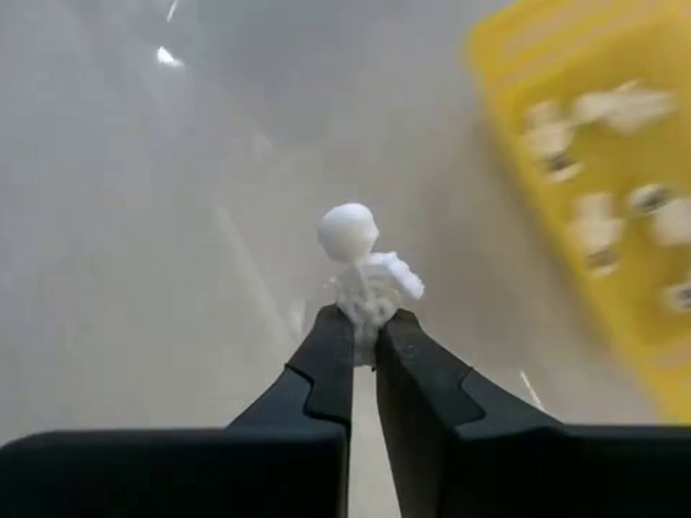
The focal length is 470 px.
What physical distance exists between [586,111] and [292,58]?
0.444ft

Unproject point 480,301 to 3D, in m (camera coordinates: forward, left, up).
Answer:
(0.212, -0.060, -0.019)

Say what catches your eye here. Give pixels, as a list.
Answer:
- white skeleton (363, 266)

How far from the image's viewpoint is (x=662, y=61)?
0.651 feet

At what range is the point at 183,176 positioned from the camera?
233 millimetres

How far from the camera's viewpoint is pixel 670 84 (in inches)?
7.80

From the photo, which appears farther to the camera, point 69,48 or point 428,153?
point 69,48

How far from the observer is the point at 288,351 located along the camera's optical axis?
22.2 centimetres

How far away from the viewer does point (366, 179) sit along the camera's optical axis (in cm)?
22.1

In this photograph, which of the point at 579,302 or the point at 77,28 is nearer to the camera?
the point at 579,302

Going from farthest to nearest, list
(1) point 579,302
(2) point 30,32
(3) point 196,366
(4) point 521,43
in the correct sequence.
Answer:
1. (2) point 30,32
2. (3) point 196,366
3. (1) point 579,302
4. (4) point 521,43

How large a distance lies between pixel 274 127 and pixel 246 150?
1.8cm

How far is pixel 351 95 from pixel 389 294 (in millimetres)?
147

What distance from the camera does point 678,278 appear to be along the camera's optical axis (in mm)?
195

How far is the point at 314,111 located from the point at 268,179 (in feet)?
0.13

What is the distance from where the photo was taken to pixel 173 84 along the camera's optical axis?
0.24 meters

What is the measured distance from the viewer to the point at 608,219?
195 millimetres

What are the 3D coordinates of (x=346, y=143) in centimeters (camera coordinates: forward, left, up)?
(22.3, 0.0, 5.5)
